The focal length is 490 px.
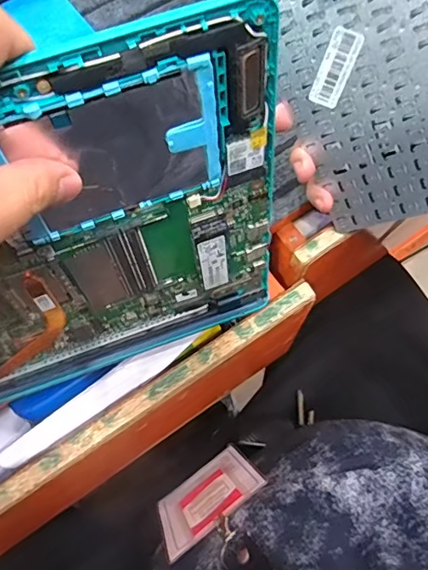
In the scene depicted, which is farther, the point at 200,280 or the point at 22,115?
the point at 200,280

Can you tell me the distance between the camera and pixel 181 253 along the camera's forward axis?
303mm

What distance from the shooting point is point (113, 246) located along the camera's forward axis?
0.267 meters

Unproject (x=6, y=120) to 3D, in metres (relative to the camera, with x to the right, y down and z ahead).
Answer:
(-0.077, -0.061, 0.179)

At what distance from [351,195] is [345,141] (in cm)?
4.5

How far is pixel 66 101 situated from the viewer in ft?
0.595

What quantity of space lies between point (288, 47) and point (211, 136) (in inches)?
5.82

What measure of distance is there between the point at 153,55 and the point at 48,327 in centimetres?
19.4

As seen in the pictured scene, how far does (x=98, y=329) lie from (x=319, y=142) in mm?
211

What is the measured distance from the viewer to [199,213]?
274mm

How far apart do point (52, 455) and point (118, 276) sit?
152 millimetres

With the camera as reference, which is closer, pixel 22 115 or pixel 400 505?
pixel 22 115

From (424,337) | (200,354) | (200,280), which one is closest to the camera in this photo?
(200,280)

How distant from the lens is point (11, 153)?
0.194m

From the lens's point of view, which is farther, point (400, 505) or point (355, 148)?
point (355, 148)

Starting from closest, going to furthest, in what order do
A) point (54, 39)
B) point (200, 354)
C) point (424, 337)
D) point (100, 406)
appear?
point (200, 354), point (100, 406), point (54, 39), point (424, 337)

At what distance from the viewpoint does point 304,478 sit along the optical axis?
1.181ft

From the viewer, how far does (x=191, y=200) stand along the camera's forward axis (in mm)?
261

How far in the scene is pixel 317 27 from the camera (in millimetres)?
313

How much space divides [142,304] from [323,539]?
200mm

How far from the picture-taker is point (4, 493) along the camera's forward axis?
345 mm

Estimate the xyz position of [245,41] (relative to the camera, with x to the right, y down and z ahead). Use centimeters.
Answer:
(1.3, -9.6, 18.9)

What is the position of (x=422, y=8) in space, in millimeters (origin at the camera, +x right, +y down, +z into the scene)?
(126, -167, 290)
